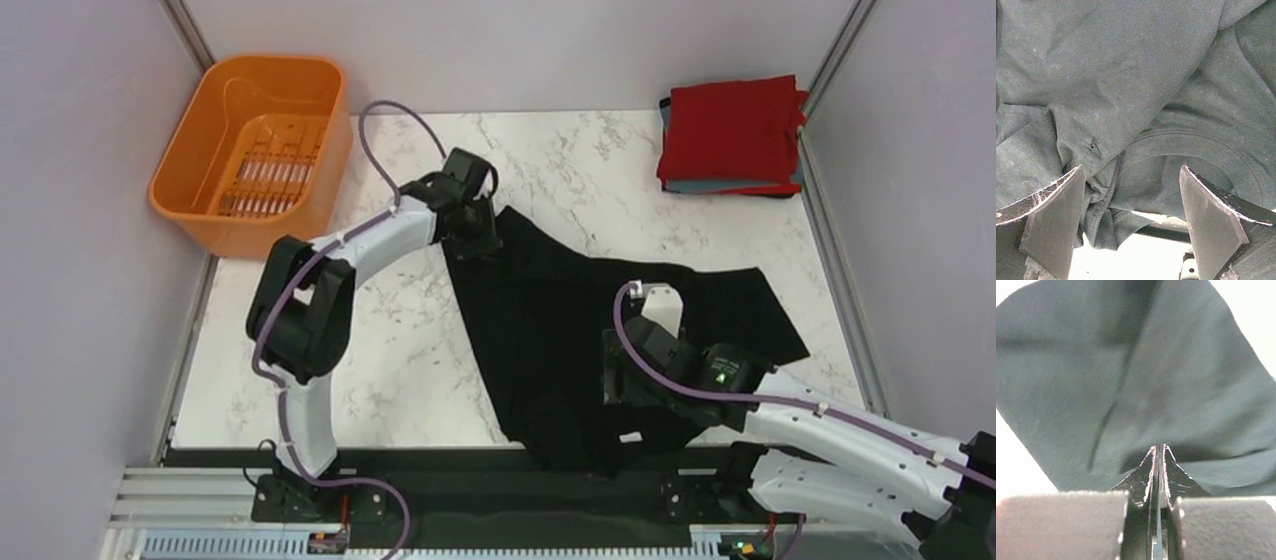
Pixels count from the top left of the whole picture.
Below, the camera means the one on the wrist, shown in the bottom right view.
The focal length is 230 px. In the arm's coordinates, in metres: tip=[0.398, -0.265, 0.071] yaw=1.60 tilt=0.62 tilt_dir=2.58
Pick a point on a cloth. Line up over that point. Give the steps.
Cloth: pixel (1146, 369)
Where the gripper would land: (1145, 434)
Offset right in the picture ≈ 0.001 m
Offset up in the picture ≈ 0.049 m
Picture right, in the arm's axes = (cos(yaw), sin(yaw)) = (cos(1.60), sin(1.60)) = (-0.029, 1.000)
Picture up, in the arm's axes = (-sin(yaw), cos(yaw)) = (-1.000, -0.029)
Move = offset right * picture right + offset up * picture up = 0.001 * (-0.029, 1.000) + 0.049 * (-1.000, -0.029) = (-0.049, 0.000) m
New position = tip + move = (0.398, -0.265) + (-0.049, 0.000) = (0.349, -0.265) m
Length of the move = sqrt((-0.049)^2 + 0.000^2) = 0.049 m
Lined up before the move (within 0.02 m)? 0.049 >= 0.02, so no
